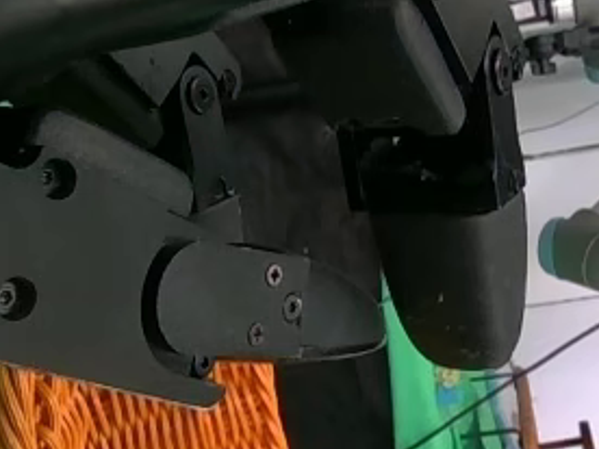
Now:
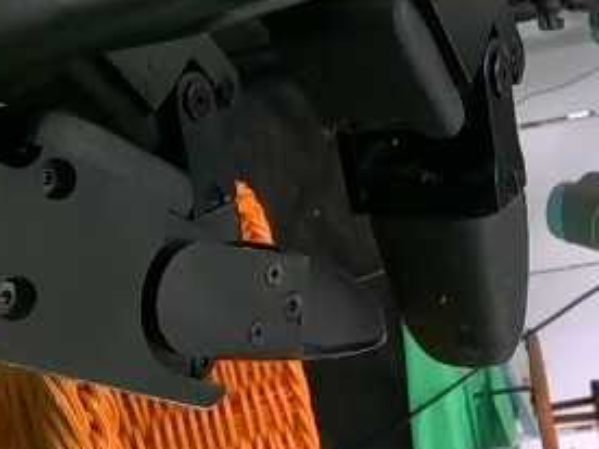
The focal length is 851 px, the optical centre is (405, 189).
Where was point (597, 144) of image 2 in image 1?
[590, 181]
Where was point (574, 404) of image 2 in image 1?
[562, 445]
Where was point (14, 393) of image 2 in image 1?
out of view
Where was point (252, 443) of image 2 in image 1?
out of view
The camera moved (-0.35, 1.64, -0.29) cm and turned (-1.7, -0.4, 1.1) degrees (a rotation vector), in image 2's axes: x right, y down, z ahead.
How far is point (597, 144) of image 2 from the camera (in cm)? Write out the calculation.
Match in image 1: (590, 181)
Lens distortion: small
Without the rotation = (590, 181) rotated by (1.7, 0.4, -1.1) degrees = (596, 152)
Disparity in y = 152 - 144 = 8 px, too small to triangulate
Depth by eye ≈ 204.1 cm
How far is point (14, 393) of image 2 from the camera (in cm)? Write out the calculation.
Match in image 1: out of view, so can't triangulate
Depth by eye ≈ 21.6 cm
